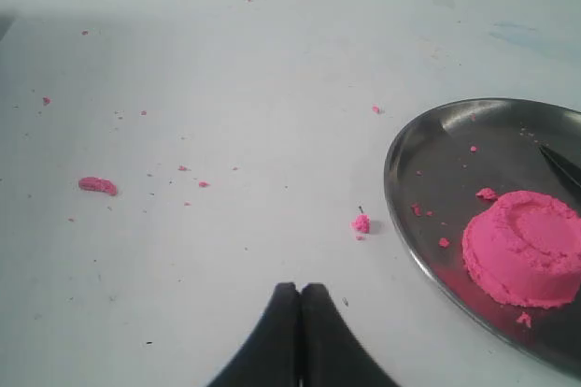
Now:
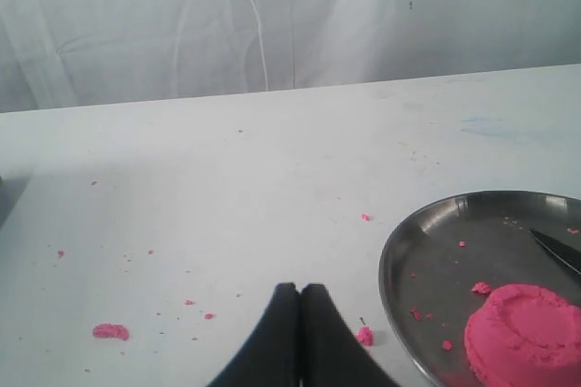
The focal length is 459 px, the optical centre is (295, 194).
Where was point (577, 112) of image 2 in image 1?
out of view
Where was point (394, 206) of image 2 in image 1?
[407, 102]
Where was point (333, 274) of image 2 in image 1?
[336, 161]
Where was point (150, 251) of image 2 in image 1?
[143, 112]
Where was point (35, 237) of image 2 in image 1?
[20, 80]
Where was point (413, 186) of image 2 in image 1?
[430, 84]
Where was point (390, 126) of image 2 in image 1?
[416, 16]
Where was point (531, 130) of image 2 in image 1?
[564, 42]
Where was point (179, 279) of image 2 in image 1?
[173, 144]
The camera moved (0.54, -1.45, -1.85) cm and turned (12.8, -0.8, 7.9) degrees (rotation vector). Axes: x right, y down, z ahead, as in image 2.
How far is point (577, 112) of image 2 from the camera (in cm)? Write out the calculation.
Same point in image 1: out of view, so can't triangulate
Estimated depth: about 64.5 cm
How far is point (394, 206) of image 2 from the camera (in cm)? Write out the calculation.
Same point in image 1: (407, 102)
Lens distortion: small
With the camera's turn undone = (407, 102) rotated by (-12.8, 0.8, -7.9) degrees = (405, 191)
Shift in y = 191 - 206 = -15 px
Pixels from centre = 191 - 194 = -3 px
Depth = (focal length * move down - pixels from centre * move ahead) / shift = (459 * (-1.45) - (-3) * (-1.85)) / (-15) = (-665.55 - 5.55) / (-15) = -671.1 / (-15) = 44.7 cm
